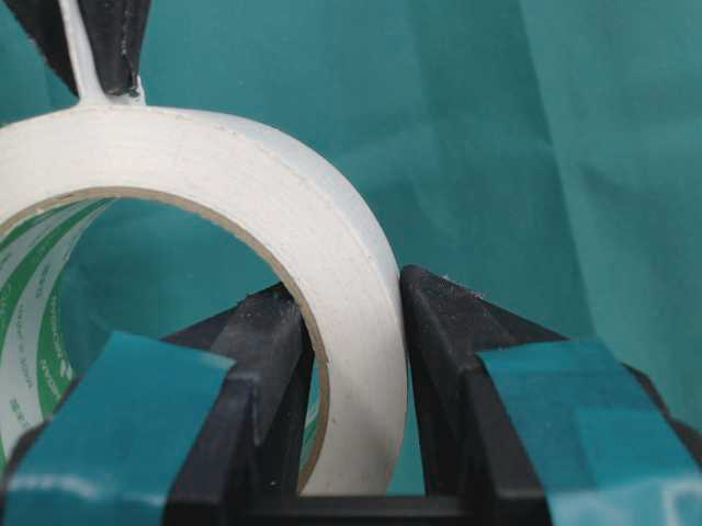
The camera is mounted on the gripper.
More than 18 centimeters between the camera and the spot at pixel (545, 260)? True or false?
True.
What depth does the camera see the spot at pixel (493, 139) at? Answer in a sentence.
The spot at pixel (493, 139) appears at a camera distance of 36.2 centimeters.
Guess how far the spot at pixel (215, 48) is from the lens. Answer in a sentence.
Measured from the camera, the spot at pixel (215, 48) is 38.2 centimeters away.
